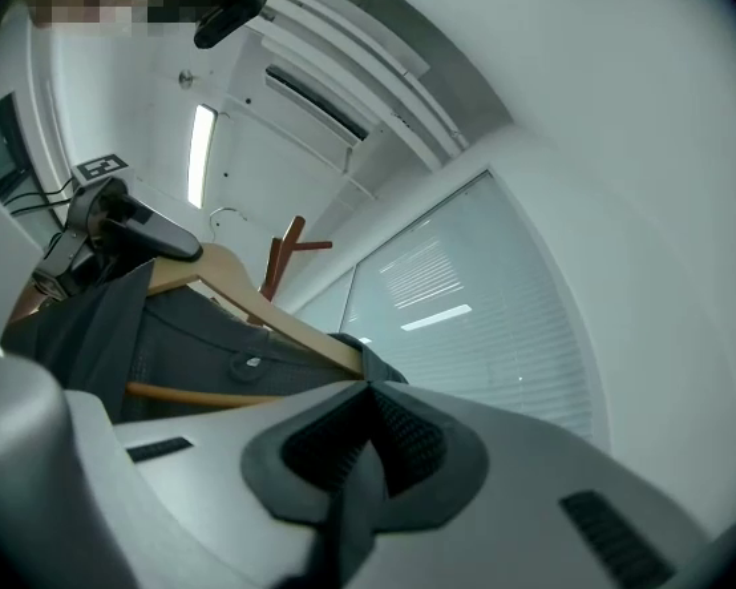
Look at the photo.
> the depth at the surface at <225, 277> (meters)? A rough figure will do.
Around 0.17 meters
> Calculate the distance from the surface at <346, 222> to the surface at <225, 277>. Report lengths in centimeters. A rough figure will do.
Around 160 centimeters
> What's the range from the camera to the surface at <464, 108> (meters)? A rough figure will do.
Around 1.01 meters
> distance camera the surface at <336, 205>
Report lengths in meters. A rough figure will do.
Around 1.93 meters
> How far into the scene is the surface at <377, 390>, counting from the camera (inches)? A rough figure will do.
Around 4 inches
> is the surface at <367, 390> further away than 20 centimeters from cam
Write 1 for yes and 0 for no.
0
